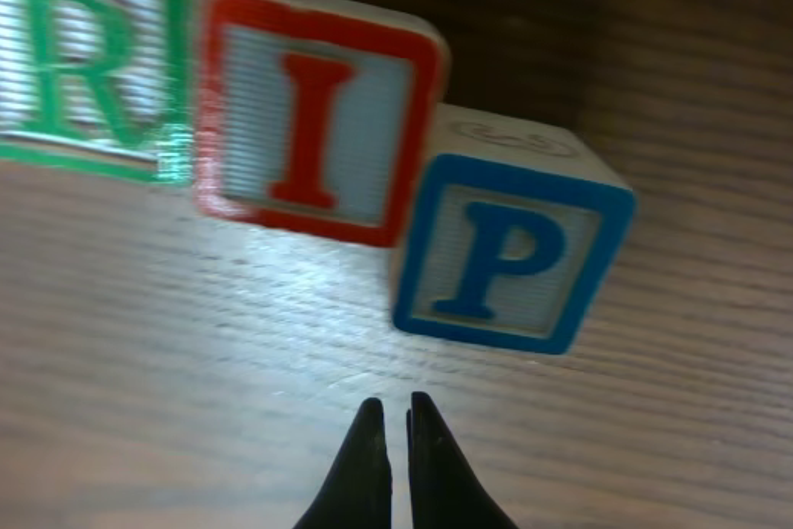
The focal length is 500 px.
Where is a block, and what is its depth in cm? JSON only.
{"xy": [526, 207], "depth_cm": 6.9}
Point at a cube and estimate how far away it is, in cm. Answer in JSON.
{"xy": [71, 48], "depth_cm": 5.9}
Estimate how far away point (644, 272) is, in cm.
10.7
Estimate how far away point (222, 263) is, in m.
0.11
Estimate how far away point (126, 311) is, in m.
0.12
